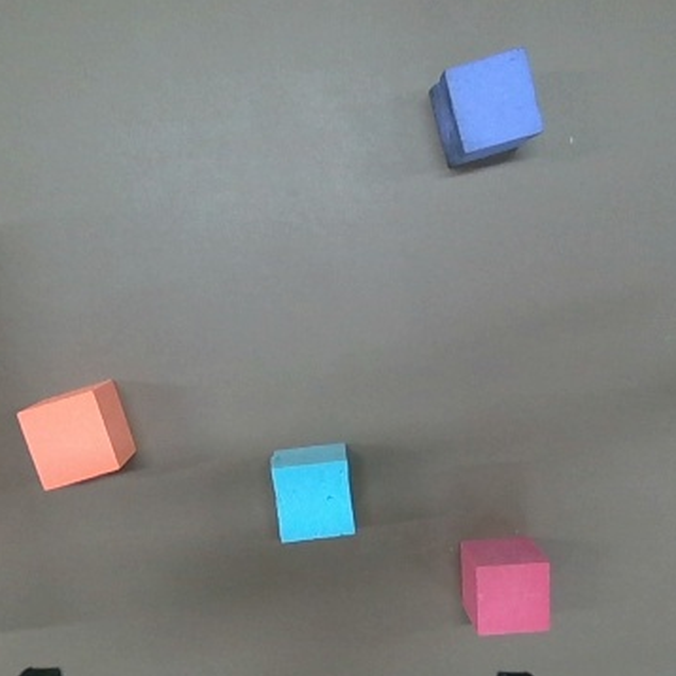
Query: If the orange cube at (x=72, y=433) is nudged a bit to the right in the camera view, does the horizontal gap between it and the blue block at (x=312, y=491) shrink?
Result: yes
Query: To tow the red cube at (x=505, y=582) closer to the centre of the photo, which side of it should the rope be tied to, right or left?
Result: left
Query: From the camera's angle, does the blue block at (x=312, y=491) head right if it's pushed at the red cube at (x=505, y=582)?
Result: yes
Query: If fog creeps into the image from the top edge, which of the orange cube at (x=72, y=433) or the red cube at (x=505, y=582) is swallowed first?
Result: the orange cube
